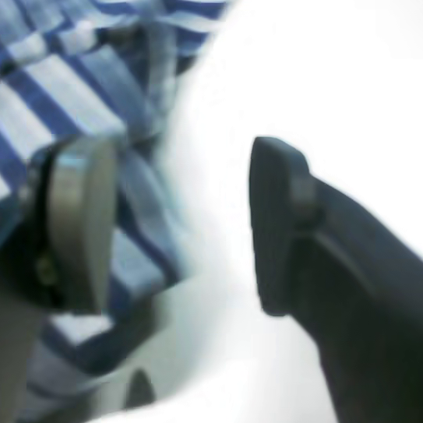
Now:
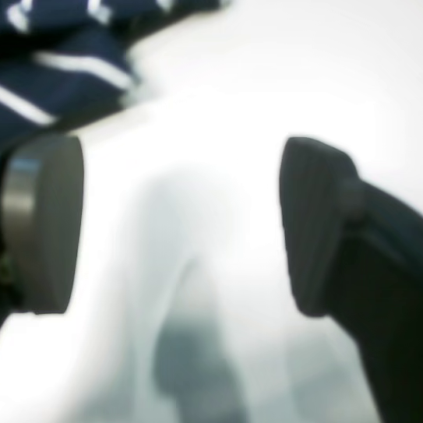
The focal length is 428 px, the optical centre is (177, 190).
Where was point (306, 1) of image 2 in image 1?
[376, 13]
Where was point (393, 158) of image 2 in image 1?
out of view
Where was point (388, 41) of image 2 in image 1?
out of view
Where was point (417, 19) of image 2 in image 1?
out of view
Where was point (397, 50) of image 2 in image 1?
out of view
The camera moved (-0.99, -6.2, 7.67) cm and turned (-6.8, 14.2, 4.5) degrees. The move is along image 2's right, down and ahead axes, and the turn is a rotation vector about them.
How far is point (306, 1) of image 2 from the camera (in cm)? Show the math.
Same point in image 1: (376, 13)
Lens distortion: small
With the camera's turn undone = (376, 13) rotated by (6.8, -14.2, -4.5) degrees = (250, -44)
Shift in x = 250 − 306 = -56 px
Pixels from centre = 250 − 177 = 73 px
Depth = (focal length × move right − pixels from centre × move ahead) ÷ shift = (428 × (-0.99) − 73 × 7.67) ÷ (-56) = (-423.72 − 559.91) ÷ (-56) = -983.63 ÷ (-56) = 17.6 cm
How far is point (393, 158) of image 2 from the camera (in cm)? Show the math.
Same point in image 1: out of view, so can't triangulate
Depth by eye ≈ 15.7 cm
